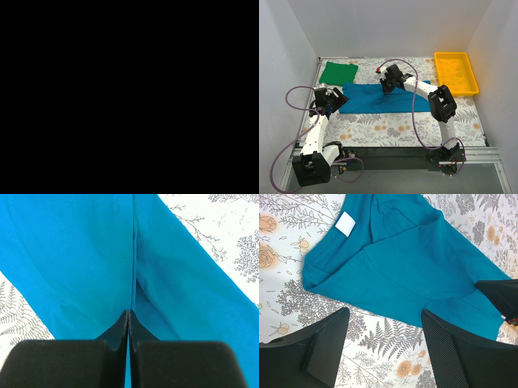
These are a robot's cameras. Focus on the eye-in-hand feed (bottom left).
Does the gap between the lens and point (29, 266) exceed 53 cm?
No.
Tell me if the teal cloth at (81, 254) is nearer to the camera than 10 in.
Yes.
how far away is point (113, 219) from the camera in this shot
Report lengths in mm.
191 mm.
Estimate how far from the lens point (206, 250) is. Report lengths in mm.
191 mm.
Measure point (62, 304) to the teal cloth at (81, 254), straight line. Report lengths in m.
0.074 m.
